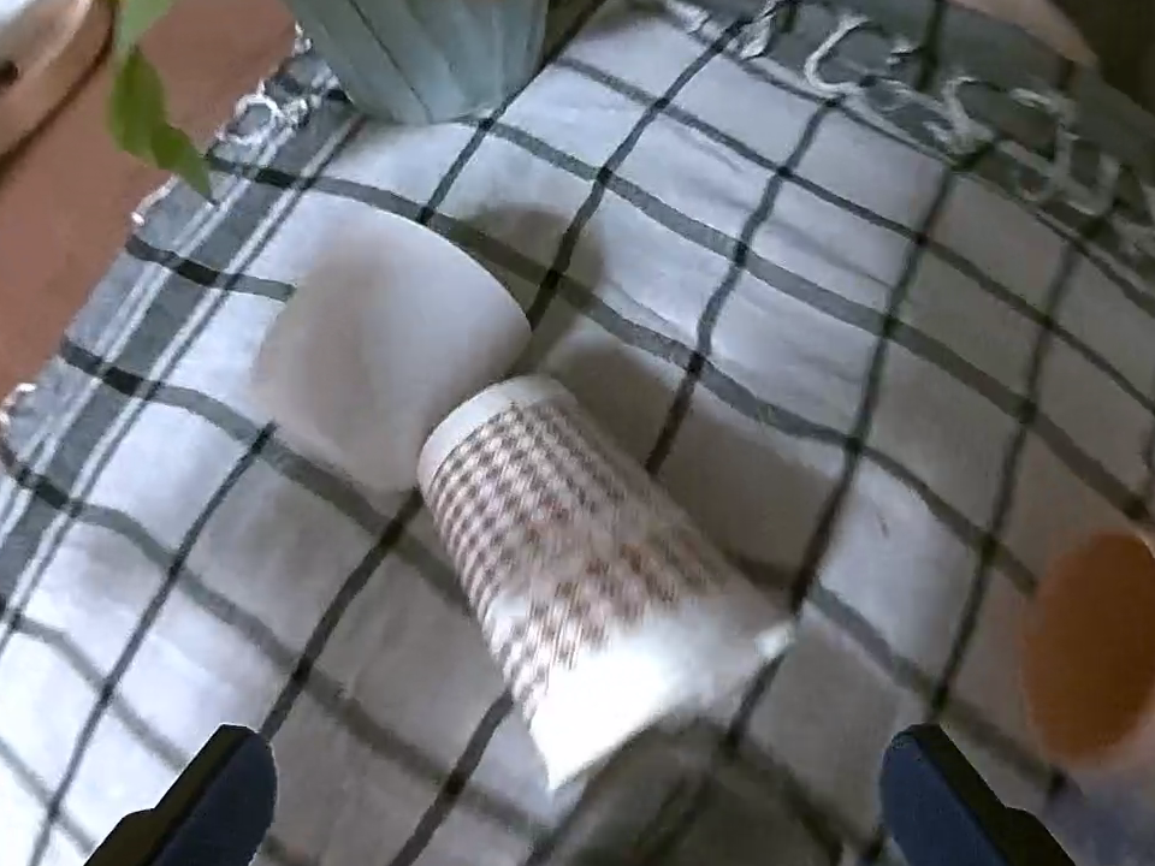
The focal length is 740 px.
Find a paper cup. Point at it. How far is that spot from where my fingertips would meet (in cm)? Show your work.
Where the fingertips would meet: at (581, 723), depth ≈ 12.9 cm
Paper cup: at (614, 617), depth ≈ 15.5 cm
Forward = object depth - fingertip depth = 15.5 - 12.9 = 2.6 cm
Right of the fingertips ≈ 0.7 cm
Down from the fingertips ≈ -1.6 cm
Total distance = √(forward² + right² + down²) = √(2.6² + 0.7² + (-1.6)²) = 3.1 cm
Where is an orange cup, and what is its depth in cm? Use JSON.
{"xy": [1108, 623], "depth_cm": 18.1}
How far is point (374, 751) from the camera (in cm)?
21.1
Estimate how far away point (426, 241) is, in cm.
18.4
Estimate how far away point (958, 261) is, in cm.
24.9
